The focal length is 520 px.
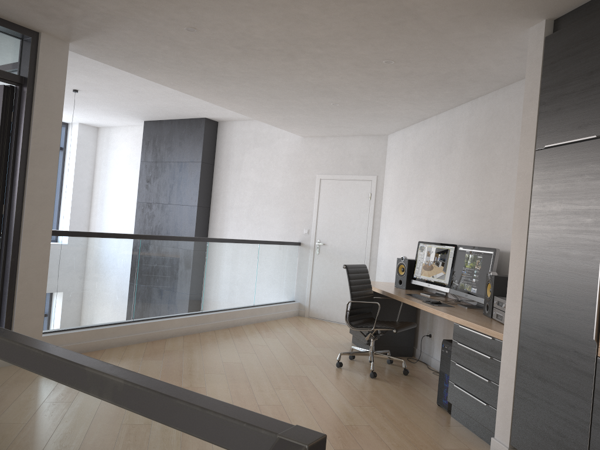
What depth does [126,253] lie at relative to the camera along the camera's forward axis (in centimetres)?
518

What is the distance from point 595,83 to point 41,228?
4.10 meters

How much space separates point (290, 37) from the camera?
3.82 m

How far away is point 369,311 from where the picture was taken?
5.34 meters

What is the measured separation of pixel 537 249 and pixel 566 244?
0.24m

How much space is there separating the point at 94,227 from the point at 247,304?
5.12 metres

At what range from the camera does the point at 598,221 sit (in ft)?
8.57

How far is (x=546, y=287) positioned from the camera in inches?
116

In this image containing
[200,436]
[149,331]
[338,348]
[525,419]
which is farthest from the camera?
[338,348]

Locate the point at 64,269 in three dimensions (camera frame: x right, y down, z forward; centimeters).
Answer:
(-210, 40, 462)

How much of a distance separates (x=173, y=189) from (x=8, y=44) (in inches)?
191

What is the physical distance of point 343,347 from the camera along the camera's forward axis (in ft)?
19.5

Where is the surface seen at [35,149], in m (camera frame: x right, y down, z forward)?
(-2.15, -0.62, 4.23)

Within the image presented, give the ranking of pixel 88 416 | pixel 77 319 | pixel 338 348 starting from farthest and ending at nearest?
pixel 338 348
pixel 77 319
pixel 88 416

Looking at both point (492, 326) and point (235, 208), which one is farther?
point (235, 208)

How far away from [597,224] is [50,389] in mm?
2559

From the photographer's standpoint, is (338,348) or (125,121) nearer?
(338,348)

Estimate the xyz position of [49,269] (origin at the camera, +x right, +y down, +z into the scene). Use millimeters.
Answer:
(-2172, 389, 4505)

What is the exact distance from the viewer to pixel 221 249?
6369mm

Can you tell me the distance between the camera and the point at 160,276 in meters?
5.58

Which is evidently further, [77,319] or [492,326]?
[77,319]

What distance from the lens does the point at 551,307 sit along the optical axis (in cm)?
289

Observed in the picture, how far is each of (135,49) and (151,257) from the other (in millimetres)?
2109
